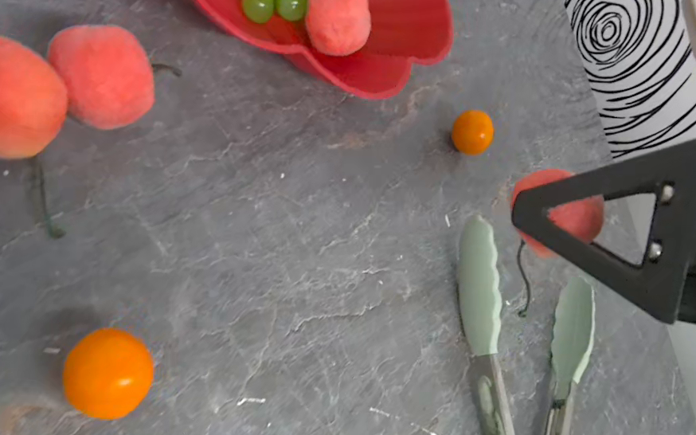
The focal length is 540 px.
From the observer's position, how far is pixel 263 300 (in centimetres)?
28.5

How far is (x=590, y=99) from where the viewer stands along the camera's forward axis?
0.64m

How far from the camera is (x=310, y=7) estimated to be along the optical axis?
333mm

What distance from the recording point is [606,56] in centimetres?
69.9

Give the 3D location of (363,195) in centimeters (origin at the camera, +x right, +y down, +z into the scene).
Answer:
(1.1, -1.2, 35.7)

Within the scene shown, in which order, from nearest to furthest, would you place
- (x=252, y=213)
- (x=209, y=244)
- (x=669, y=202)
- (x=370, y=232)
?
(x=669, y=202), (x=209, y=244), (x=252, y=213), (x=370, y=232)

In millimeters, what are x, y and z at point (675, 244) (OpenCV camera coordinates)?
(126, 10, 201)

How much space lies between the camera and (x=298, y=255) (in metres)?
0.31

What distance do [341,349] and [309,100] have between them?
150 millimetres

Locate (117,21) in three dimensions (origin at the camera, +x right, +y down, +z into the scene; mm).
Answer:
(-116, -91, 286)

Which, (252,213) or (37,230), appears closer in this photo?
(37,230)

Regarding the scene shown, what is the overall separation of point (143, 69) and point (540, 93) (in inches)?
16.96

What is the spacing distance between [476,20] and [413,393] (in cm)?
34.5

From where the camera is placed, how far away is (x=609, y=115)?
69.8cm

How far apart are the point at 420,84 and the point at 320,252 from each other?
18.1 centimetres

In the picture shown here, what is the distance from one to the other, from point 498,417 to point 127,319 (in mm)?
241

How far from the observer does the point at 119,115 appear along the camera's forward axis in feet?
0.80

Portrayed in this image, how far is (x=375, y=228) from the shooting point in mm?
354

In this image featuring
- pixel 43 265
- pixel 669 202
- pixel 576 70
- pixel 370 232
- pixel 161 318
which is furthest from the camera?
pixel 576 70

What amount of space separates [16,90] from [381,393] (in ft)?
0.75

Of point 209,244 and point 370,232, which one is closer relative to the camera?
point 209,244

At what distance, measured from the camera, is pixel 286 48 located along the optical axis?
28.0 centimetres

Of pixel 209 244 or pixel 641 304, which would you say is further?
pixel 209 244
